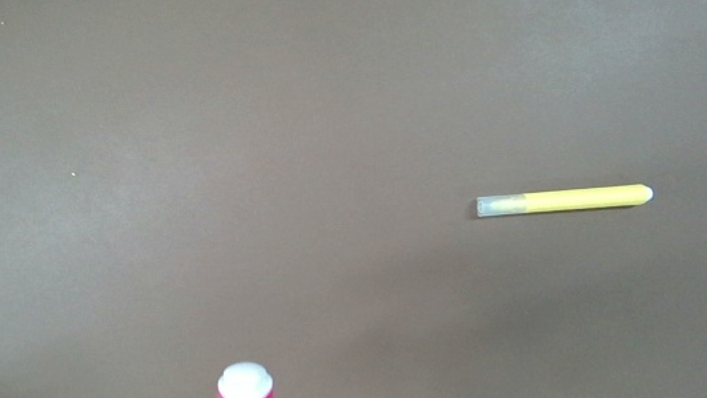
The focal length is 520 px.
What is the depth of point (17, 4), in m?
0.41
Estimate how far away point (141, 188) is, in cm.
41.8
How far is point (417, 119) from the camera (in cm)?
40.5
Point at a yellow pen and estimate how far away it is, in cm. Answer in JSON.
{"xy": [622, 195], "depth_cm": 39.6}
